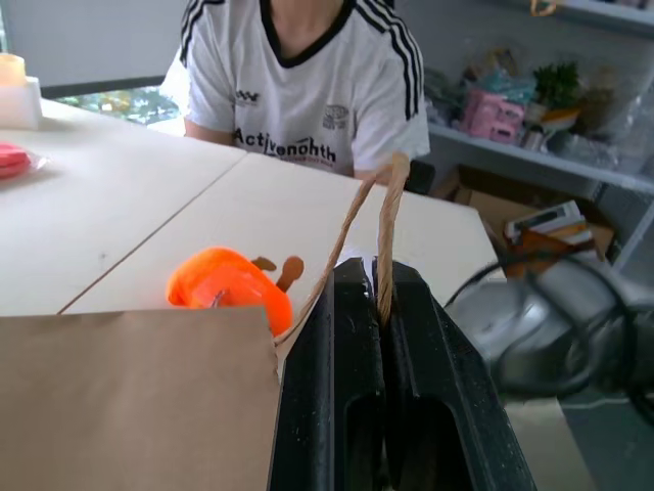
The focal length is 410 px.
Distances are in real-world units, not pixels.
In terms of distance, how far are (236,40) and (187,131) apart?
0.629 ft

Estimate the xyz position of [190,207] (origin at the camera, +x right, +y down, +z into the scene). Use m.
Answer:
(-0.158, -0.043, 0.464)

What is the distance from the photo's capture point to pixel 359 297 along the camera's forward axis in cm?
7.1

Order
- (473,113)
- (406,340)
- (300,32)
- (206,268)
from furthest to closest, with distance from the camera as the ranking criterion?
(473,113) > (300,32) > (206,268) > (406,340)

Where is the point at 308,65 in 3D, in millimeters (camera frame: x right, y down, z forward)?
(-35, -313, 705)

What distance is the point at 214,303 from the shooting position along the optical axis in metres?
0.278

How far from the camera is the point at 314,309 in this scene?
0.236ft

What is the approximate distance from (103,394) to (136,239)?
211 mm

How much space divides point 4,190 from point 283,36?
0.492m

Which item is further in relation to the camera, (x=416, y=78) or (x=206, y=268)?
(x=416, y=78)

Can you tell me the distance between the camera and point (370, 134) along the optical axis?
2.305 ft

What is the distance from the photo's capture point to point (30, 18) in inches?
32.61

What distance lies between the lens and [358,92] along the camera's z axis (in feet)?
2.284

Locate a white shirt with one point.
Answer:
(308, 82)

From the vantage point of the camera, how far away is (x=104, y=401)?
20.3 centimetres

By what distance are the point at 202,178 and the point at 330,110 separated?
306mm

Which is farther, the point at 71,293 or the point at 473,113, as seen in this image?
the point at 473,113

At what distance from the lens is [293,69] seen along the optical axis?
714 mm
